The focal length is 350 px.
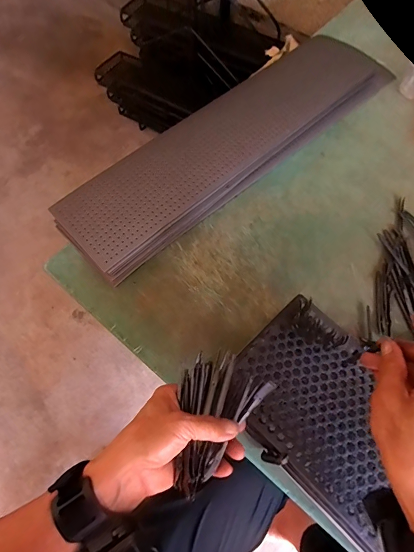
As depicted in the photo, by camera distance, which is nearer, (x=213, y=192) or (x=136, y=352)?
(x=136, y=352)

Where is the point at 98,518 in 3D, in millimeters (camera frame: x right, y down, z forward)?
(-81, 180, 263)

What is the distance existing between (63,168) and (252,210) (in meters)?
1.048

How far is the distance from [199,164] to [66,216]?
0.688 feet

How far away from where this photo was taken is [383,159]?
2.012 ft

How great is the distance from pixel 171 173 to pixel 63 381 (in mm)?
742

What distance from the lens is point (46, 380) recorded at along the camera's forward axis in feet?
3.250

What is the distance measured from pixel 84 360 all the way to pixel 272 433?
801 millimetres

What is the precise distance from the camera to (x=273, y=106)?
0.598 meters

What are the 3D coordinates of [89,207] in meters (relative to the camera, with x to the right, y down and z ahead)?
(-0.168, -0.098, 0.506)

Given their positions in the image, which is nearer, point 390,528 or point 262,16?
point 390,528

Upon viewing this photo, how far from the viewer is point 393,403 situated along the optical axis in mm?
253

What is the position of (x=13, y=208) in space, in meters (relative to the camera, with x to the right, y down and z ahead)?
(-0.651, -0.228, 1.193)

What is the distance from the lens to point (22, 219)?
1189mm

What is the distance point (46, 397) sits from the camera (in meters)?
0.987

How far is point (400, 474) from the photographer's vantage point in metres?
0.237

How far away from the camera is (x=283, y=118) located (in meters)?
0.591

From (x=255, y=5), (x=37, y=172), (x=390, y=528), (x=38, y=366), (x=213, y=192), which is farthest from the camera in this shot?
(x=37, y=172)

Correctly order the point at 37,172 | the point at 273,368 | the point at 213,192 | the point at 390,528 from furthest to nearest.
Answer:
the point at 37,172 → the point at 213,192 → the point at 273,368 → the point at 390,528

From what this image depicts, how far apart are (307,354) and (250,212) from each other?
0.848 ft

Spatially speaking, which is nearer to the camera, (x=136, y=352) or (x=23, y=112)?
(x=136, y=352)

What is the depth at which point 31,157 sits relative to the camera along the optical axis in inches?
54.21

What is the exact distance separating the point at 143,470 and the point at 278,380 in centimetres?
16.2
